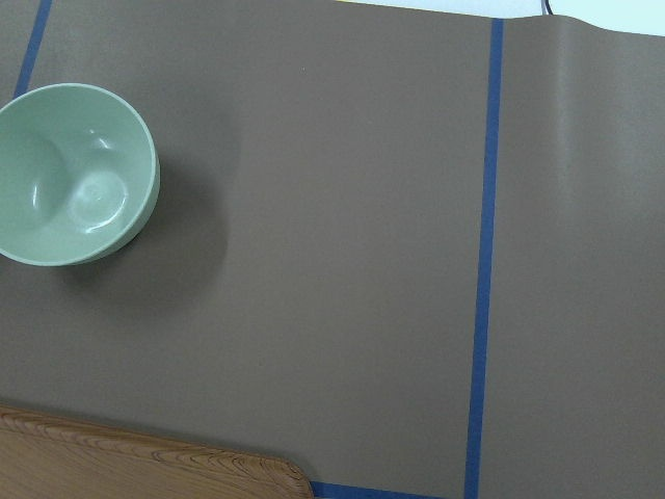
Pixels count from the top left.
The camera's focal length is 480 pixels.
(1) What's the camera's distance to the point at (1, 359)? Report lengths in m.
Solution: 0.363m
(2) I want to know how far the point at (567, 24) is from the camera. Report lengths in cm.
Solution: 42.4cm
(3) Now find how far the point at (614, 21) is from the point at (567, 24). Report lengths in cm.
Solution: 6.0cm
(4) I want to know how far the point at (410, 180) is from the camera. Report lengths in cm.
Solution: 39.4cm
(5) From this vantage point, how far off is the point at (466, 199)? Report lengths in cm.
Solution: 39.0cm
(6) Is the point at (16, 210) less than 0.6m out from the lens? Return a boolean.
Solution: true
